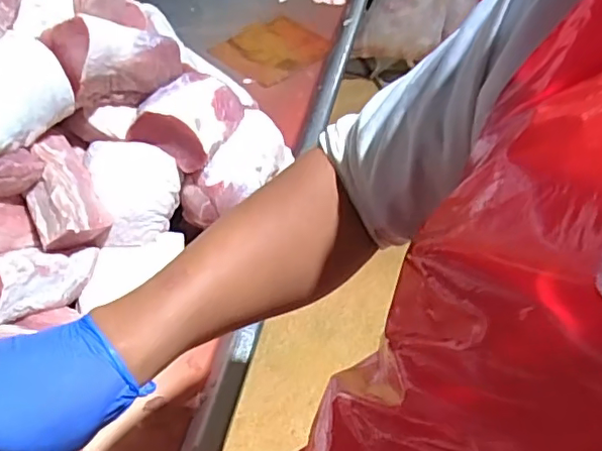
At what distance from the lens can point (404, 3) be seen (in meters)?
2.581

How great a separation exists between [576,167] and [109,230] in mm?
588

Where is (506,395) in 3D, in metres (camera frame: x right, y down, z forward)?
(0.067, 0.057, 0.207)

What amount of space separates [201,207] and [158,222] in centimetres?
6.3

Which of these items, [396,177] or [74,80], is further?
[74,80]

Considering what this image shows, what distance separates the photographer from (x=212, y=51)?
1.206 metres

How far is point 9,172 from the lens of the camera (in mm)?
593

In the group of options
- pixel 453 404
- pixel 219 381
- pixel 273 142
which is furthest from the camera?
pixel 273 142

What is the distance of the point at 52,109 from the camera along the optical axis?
0.648m

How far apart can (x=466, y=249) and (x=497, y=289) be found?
2.4cm

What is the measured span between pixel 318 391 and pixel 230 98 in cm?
106.2

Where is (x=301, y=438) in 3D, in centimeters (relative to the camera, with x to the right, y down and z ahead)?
(-0.6, 57.2, 154.1)

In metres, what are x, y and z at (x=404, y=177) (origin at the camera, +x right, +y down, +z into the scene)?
(0.058, -0.028, 0.359)

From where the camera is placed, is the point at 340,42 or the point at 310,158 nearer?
the point at 310,158

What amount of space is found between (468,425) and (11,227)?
1.829 ft

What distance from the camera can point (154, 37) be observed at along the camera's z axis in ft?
2.533

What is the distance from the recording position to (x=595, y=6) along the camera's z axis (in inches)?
8.55

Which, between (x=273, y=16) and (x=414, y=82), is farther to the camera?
(x=273, y=16)

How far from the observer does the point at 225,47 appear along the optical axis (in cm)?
122.4

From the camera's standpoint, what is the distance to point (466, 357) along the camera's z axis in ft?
0.751

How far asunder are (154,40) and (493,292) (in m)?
0.665

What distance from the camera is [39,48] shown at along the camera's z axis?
65.7 centimetres

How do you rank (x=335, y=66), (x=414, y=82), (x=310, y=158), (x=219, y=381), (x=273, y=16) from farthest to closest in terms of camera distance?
(x=273, y=16), (x=335, y=66), (x=219, y=381), (x=310, y=158), (x=414, y=82)
